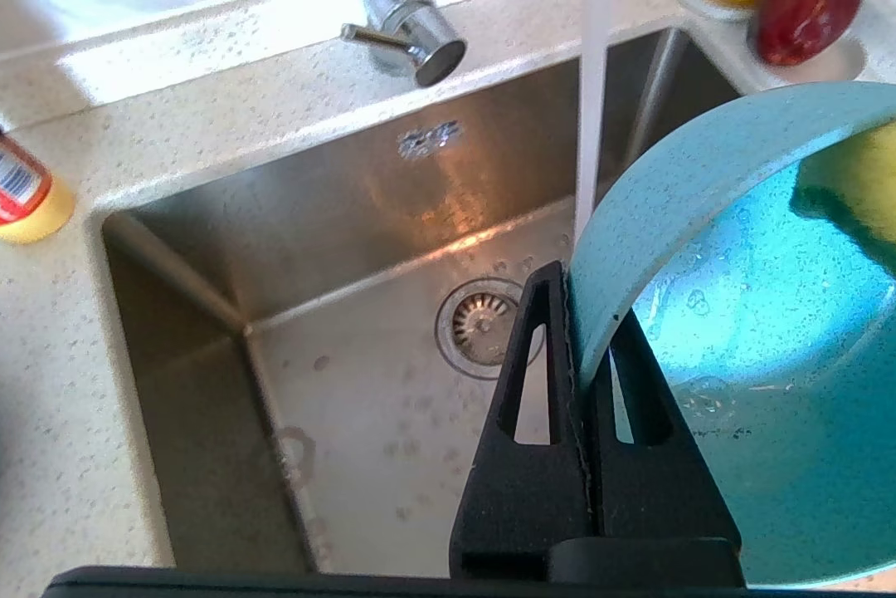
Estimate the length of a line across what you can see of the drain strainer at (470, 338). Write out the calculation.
Actual size ≈ 10.7 cm
Endpoints: (461, 371), (487, 278)
Apparent size = √((487 − 461)² + (371 − 278)²) = 97 px
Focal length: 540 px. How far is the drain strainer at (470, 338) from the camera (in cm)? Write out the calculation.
Depth = focal length × actual size ÷ apparent size = 540 × 10.7 ÷ 97 = 59.6 cm
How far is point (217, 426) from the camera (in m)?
0.407
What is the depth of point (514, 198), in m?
0.584
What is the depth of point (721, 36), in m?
0.510
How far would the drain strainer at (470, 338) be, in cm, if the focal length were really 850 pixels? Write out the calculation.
Depth = focal length × actual size ÷ apparent size = 850 × 10.7 ÷ 97 = 93.8 cm
